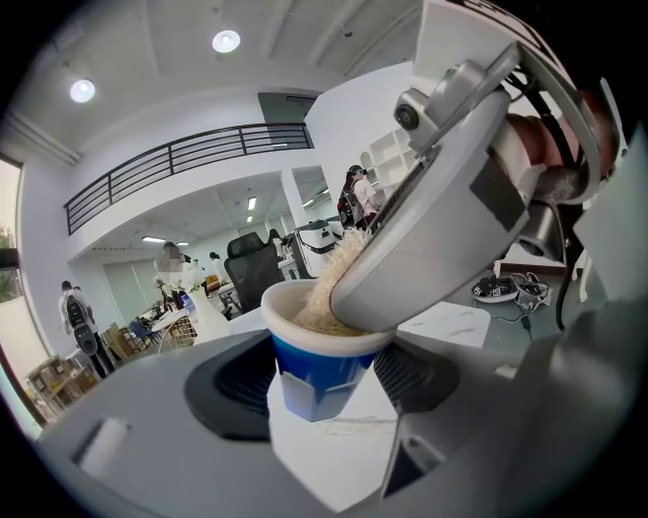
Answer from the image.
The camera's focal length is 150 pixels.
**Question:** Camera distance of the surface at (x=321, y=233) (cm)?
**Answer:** 230.6cm

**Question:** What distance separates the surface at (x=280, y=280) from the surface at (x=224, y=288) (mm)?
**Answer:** 1950mm

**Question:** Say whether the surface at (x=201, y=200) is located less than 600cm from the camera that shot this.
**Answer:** Yes

